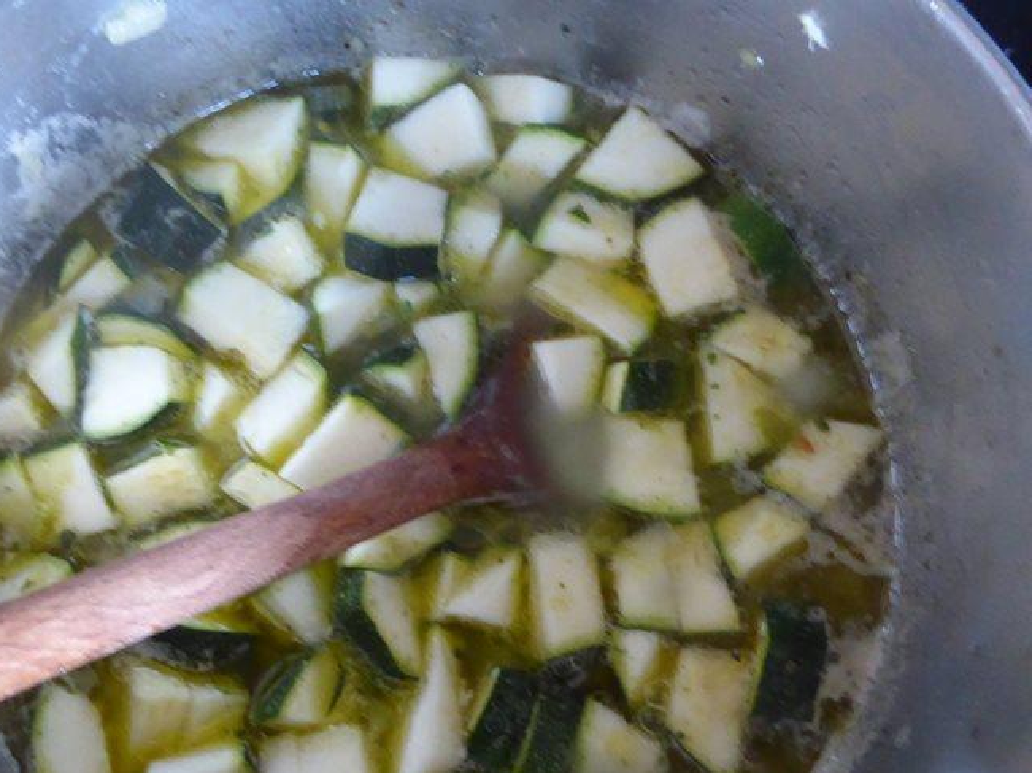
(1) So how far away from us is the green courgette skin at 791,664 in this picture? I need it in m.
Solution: Its depth is about 0.411m.
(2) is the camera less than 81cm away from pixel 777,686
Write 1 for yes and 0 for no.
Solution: 1
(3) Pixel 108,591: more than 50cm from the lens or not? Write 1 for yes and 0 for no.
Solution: 0
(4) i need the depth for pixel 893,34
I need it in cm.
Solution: Somewhere near 37.8cm.
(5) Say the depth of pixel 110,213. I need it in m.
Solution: Roughly 0.449m from the viewpoint.
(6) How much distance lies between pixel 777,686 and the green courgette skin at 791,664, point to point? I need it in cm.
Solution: roughly 0.6cm
